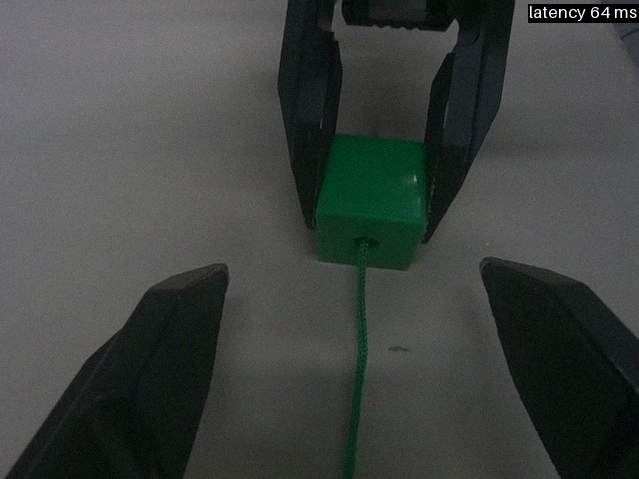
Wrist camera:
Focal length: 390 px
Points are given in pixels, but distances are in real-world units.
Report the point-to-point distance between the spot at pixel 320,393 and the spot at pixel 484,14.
approx. 0.107 m
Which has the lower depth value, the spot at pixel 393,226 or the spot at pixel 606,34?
the spot at pixel 393,226
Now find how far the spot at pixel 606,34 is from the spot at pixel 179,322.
approx. 0.207 m
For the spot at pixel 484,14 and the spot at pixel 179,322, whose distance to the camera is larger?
the spot at pixel 484,14
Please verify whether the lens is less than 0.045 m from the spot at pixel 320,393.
no
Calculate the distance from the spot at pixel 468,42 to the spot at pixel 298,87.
approx. 0.047 m
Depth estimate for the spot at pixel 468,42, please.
approx. 0.103 m
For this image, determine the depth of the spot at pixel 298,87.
approx. 0.105 m
